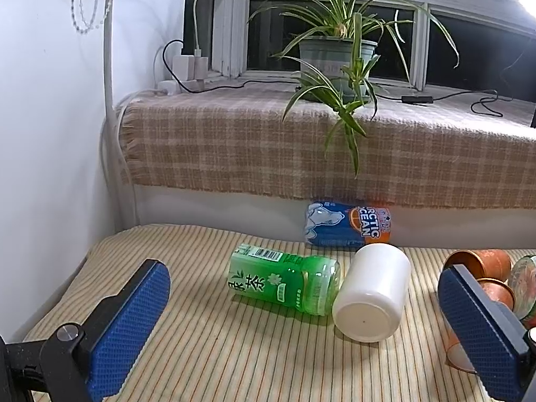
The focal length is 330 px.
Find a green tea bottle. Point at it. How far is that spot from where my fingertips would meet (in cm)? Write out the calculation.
Where the fingertips would meet: pixel (299, 258), depth ≈ 13.1 cm
Green tea bottle: pixel (303, 283), depth ≈ 32.1 cm
Forward = object depth − fingertip depth = 32.1 − 13.1 = 19.0 cm
Right of the fingertips ≈ 0.4 cm
Down from the fingertips ≈ 7.8 cm
Total distance = √(forward² + right² + down²) = √(19.0² + 0.4² + 7.8²) = 20.5 cm
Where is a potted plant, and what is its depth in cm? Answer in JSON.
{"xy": [336, 58], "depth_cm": 54.6}
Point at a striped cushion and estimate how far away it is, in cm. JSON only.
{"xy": [233, 383], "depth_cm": 24.8}
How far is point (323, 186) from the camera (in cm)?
49.3
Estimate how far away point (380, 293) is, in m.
0.286
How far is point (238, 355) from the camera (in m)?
0.280
